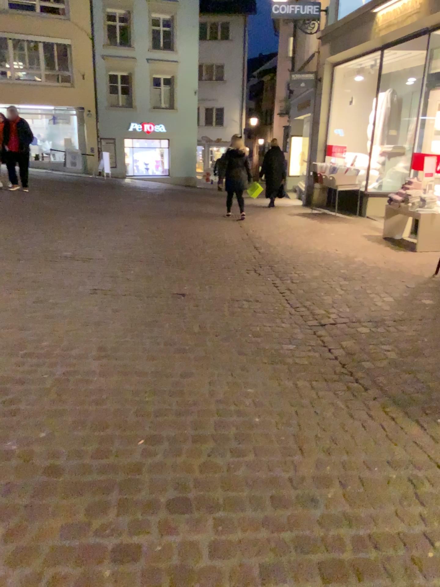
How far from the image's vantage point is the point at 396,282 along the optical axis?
487cm

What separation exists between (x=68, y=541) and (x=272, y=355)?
1.82 meters

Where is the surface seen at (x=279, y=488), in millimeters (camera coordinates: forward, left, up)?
(1911, -238, -793)

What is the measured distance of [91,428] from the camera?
2.21 metres

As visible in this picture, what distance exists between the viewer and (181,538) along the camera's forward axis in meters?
1.64

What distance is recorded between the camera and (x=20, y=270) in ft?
14.6

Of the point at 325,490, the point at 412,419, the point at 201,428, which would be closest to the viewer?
the point at 325,490

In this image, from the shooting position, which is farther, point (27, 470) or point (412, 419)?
point (412, 419)

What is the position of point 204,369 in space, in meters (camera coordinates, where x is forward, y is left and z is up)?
(2.89, 0.09, -0.49)

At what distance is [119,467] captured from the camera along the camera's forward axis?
1968 mm

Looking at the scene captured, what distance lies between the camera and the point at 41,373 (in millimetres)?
2678

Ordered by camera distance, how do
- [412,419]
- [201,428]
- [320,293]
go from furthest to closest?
1. [320,293]
2. [412,419]
3. [201,428]

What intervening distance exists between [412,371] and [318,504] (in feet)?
4.82

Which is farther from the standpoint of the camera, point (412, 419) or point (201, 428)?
point (412, 419)

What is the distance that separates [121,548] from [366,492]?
0.96 metres

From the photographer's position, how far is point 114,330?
11.0 ft

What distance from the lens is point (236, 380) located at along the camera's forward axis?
2.79m

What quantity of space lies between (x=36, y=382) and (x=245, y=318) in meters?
1.69

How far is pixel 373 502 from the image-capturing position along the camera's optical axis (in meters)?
1.87

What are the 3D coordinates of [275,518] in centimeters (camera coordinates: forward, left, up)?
(176, -20, -84)

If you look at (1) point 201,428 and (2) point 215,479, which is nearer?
(2) point 215,479

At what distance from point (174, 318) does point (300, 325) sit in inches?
37.8

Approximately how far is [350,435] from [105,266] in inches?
127
